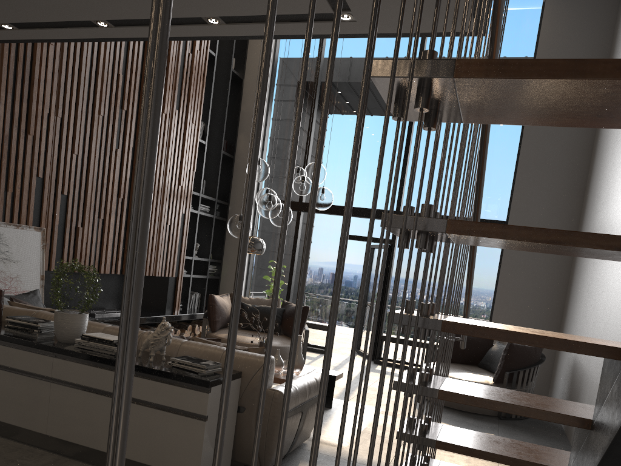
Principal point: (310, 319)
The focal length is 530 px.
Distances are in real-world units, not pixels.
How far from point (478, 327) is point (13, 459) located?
3.12 meters

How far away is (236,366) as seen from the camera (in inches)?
135

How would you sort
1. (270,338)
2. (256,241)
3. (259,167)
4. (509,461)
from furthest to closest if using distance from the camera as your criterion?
1. (256,241)
2. (259,167)
3. (509,461)
4. (270,338)

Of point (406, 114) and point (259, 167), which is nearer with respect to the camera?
point (406, 114)

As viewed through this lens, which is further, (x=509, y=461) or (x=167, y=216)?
(x=167, y=216)

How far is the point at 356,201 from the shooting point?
8.98 meters

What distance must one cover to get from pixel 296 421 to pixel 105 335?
1399 millimetres

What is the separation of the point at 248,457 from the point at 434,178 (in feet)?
21.0

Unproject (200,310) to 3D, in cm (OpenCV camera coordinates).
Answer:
(-186, -15, 896)

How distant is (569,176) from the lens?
7.64m

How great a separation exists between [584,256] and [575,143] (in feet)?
24.7

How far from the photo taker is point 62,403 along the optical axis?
11.1ft

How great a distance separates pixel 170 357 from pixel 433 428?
6.88 feet

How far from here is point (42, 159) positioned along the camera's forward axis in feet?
17.8

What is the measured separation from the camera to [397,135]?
3.25 ft

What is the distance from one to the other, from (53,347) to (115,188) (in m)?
3.63

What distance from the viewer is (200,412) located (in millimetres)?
3061

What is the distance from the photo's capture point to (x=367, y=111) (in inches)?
348

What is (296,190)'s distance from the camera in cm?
491

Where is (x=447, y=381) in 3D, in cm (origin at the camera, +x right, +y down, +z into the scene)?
(45, 20, 174)

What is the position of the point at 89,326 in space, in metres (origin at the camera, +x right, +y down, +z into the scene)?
(-1.60, 0.05, 3.85)

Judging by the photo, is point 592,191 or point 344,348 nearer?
point 592,191

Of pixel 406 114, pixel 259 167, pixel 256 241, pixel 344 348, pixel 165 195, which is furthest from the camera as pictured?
pixel 344 348
